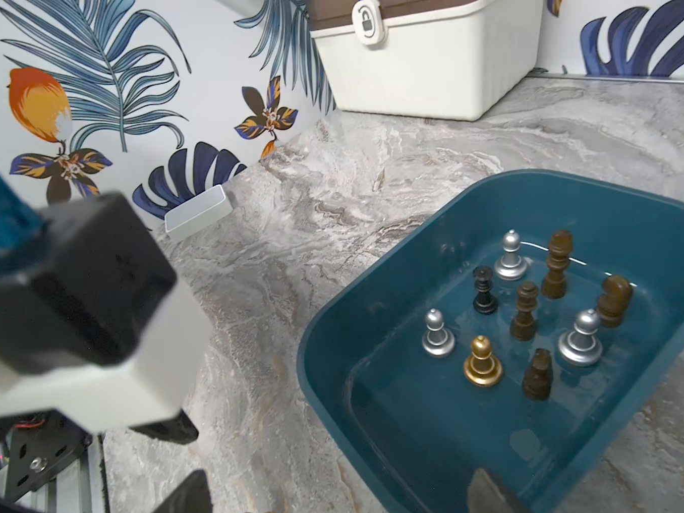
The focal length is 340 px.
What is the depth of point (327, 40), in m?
0.549
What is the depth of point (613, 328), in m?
0.236
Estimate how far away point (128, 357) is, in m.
0.072
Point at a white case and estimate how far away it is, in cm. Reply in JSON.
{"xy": [424, 69], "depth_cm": 47.6}
